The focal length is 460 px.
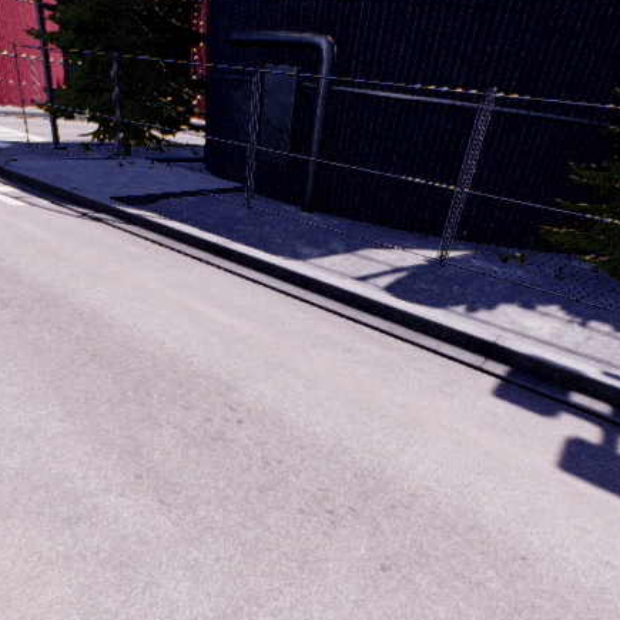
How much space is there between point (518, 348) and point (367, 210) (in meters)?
7.36

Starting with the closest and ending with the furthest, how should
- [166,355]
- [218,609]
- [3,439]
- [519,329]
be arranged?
[218,609]
[3,439]
[166,355]
[519,329]

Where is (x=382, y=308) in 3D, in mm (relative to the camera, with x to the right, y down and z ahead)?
(1074, 30, 6935)

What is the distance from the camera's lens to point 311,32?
1209 centimetres

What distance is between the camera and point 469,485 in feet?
12.7

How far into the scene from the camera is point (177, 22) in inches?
649

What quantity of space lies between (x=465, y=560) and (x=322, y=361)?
287 centimetres

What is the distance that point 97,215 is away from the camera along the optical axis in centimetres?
997

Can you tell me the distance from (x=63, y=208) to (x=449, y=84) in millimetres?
9125

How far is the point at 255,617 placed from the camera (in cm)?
251

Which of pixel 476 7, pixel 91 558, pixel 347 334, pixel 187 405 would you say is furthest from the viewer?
pixel 476 7

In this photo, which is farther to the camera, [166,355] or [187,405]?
[166,355]

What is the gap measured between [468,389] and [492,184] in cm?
783

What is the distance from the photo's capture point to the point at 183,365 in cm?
502

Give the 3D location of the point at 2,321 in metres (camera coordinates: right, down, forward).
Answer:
(-3.72, 0.16, 5.36)

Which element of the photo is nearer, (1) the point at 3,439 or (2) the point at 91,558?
(2) the point at 91,558

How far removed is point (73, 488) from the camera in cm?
321

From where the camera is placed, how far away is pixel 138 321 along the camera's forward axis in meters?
5.86

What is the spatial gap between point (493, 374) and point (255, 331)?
10.2ft

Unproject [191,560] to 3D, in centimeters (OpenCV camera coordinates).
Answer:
(-78, 167, 280)

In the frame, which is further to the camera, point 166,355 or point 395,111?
point 395,111

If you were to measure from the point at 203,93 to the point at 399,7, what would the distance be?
9359 millimetres

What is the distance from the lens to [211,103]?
16321 mm
